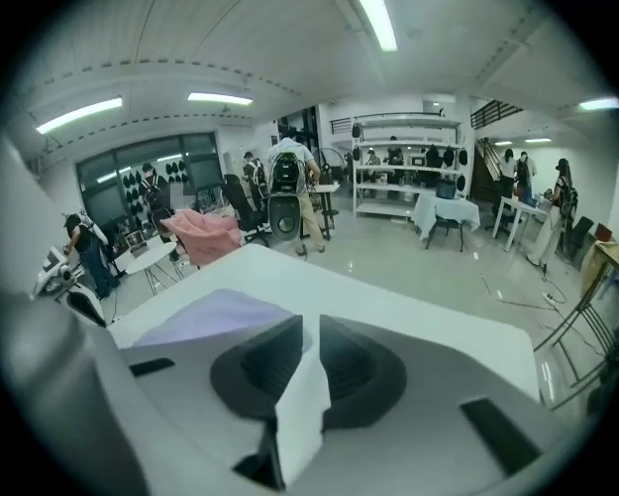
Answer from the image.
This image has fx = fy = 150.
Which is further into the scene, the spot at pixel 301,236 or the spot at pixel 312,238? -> spot at pixel 301,236
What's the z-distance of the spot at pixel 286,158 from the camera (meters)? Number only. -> 1.27
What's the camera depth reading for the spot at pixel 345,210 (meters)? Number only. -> 3.38
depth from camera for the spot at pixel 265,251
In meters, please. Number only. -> 0.48
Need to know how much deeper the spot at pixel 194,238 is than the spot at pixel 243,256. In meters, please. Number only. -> 0.79
